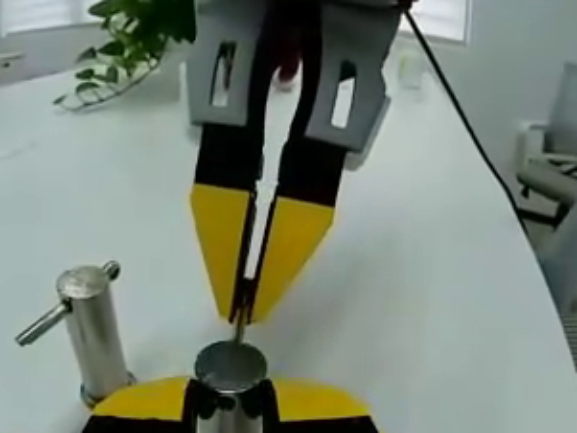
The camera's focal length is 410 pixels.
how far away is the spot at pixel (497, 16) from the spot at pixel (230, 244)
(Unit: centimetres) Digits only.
235.9
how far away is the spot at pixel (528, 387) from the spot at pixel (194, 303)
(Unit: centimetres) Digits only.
19.1
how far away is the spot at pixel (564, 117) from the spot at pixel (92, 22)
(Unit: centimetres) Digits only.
335.7
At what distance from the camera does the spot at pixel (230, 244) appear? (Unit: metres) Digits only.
0.135
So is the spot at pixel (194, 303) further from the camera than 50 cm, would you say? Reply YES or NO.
NO
